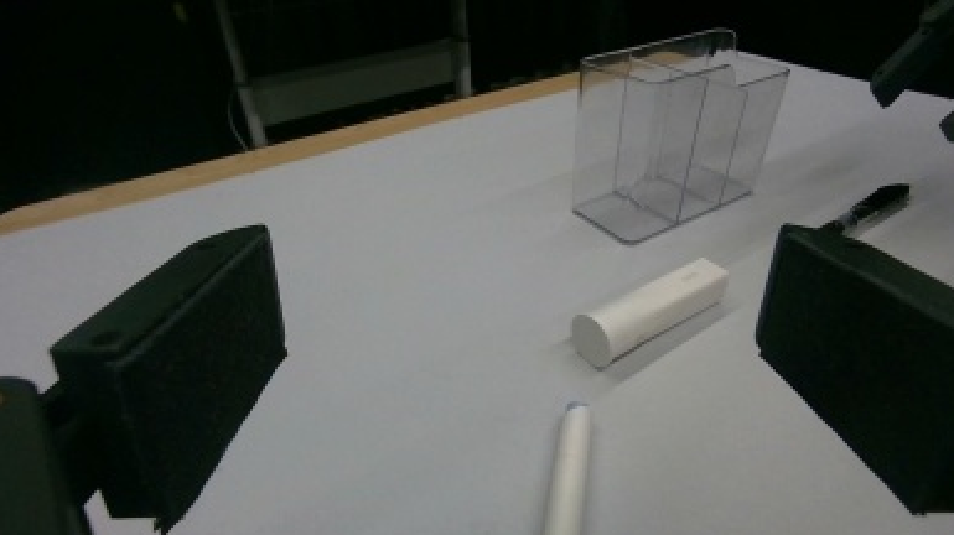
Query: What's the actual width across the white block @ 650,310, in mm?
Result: 25
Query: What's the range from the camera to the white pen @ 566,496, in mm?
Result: 193
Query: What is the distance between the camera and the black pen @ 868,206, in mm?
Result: 350
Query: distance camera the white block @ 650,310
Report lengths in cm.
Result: 26
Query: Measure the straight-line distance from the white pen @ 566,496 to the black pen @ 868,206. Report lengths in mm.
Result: 299
